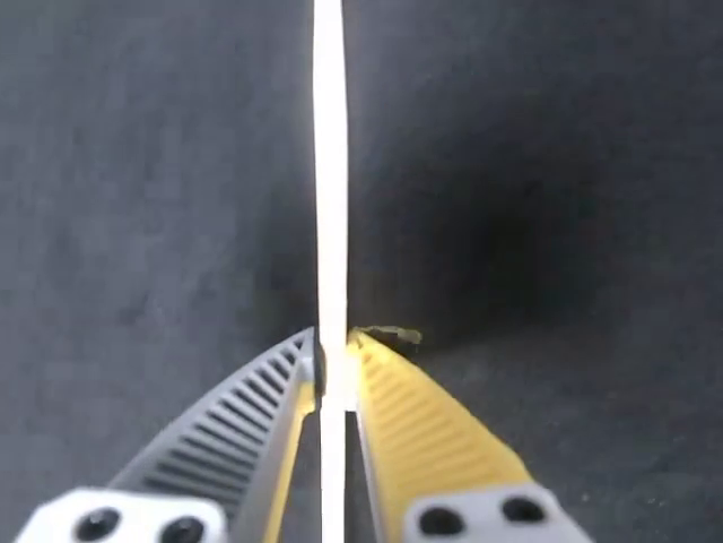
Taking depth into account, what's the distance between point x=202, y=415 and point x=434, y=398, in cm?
Roughly 4.5 centimetres in a straight line.
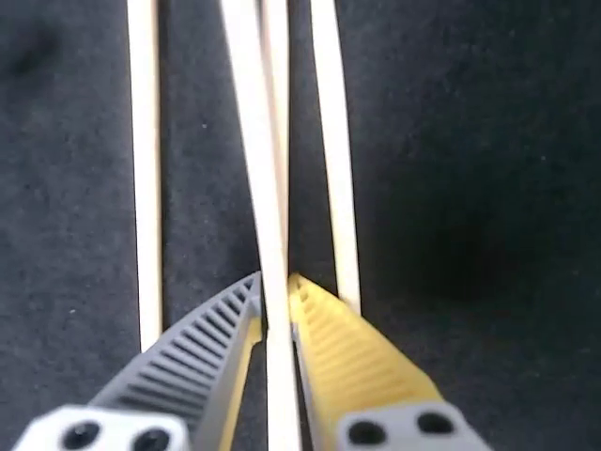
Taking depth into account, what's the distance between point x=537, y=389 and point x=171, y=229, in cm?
Roughly 13.6 centimetres in a straight line.
